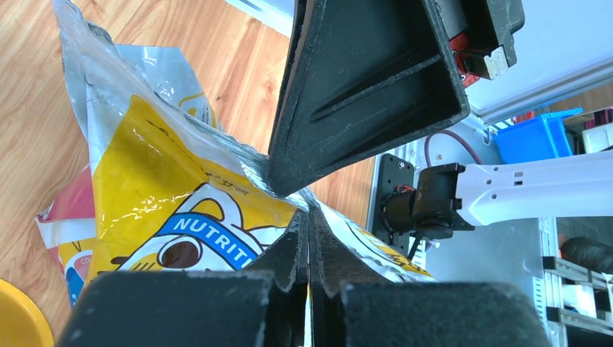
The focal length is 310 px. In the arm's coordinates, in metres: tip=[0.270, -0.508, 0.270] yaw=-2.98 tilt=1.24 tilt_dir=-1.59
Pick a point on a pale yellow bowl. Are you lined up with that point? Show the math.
Pale yellow bowl: pixel (24, 330)
Spot straight below the gripper: (211, 248)
Error right in the image ≈ -0.150 m
Error up in the image ≈ -0.077 m
Image right, in the arm's axes = (cos(yaw), sin(yaw)) = (cos(-2.98), sin(-2.98)) = (-0.987, -0.161)
Image up, in the arm's axes = (-sin(yaw), cos(yaw)) = (0.161, -0.987)
Move = error right × image right + error up × image up = -0.150 × (-0.987, -0.161) + (-0.077) × (0.161, -0.987) = (0.136, 0.100) m
Target = tip + move = (0.270, -0.508) + (0.136, 0.100) = (0.406, -0.408) m
Distance to move = √(0.136² + 0.100²) = 0.169 m
Lined up (within 0.02 m)? 0.169 ≥ 0.02, so no
